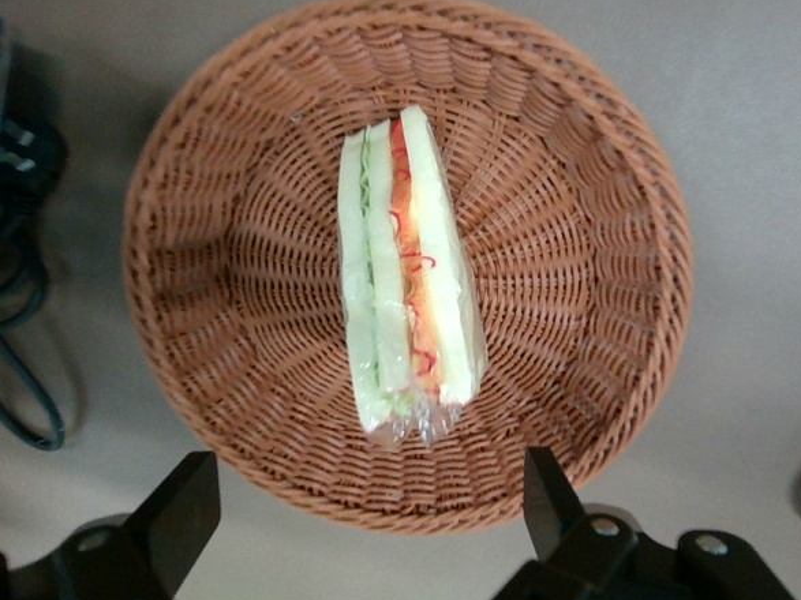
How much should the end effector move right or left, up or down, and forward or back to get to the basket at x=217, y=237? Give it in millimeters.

116 millimeters to the left, 55 millimeters up and 155 millimeters forward.

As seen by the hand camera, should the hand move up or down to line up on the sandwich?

Up.

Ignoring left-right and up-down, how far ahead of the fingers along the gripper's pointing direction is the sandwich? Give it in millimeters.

64 millimeters.

